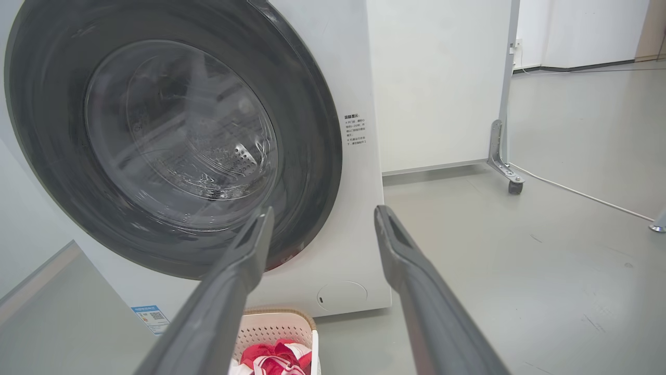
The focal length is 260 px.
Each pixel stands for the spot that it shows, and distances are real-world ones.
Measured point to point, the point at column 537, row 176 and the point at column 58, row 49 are 140.0 cm apart.
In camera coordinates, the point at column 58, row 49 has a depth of 30.6 cm.
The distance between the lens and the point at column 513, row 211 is 88.1 cm.
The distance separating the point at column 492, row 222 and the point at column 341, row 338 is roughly 63.0 cm.
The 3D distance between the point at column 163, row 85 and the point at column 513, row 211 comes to 103.7 cm.
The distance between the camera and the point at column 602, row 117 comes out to 142.5 cm.
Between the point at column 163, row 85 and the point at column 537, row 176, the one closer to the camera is the point at column 163, row 85.
